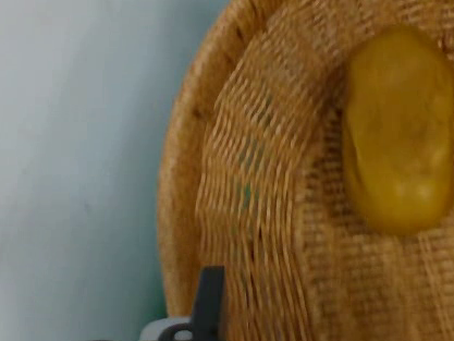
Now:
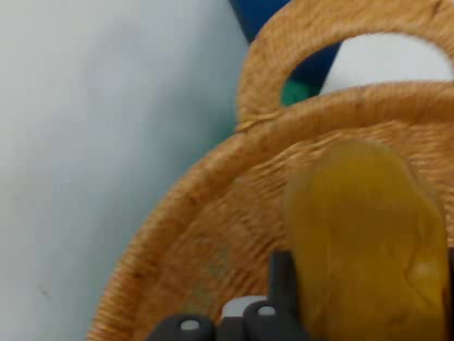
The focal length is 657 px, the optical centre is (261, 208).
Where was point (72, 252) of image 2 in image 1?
[106, 164]
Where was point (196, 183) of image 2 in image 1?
[241, 9]
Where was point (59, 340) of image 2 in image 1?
[106, 256]
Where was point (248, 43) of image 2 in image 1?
out of view
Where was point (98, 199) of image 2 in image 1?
[123, 109]
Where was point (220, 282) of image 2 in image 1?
[272, 130]
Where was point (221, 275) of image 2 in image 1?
[272, 122]
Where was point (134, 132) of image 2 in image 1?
[147, 38]
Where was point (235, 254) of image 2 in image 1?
[283, 100]
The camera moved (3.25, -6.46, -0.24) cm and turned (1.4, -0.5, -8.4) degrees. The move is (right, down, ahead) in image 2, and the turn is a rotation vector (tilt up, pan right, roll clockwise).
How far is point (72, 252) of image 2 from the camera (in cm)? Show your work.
Match in image 1: (106, 164)
Lens distortion: small
Without the rotation = (106, 164) rotated by (-1.4, 0.5, 8.4) degrees = (119, 158)
Parallax in y = 158 - 252 = -94 px
Pixels from centre = 158 - 208 = -50 px
Depth = (focal length × move down - pixels from centre × move ahead) / parallax = (657 × (-6.46) - (-50) × (-0.24)) / (-94) = (-4244.22 - 12) / (-94) = -4256.22 / (-94) = 45.3 cm
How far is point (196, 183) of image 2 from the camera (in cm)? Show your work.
Match in image 1: (241, 9)
Lens distortion: small
Without the rotation = (241, 9) rotated by (-1.4, 0.5, 8.4) degrees = (275, 26)
Parallax in y = 26 - 183 = -157 px
Pixels from centre = 26 - 208 = -182 px
Depth = (focal length × move down - pixels from centre × move ahead) / parallax = (657 × (-6.46) - (-182) × (-0.24)) / (-157) = (-4244.22 - 43.68) / (-157) = -4287.9 / (-157) = 27.3 cm
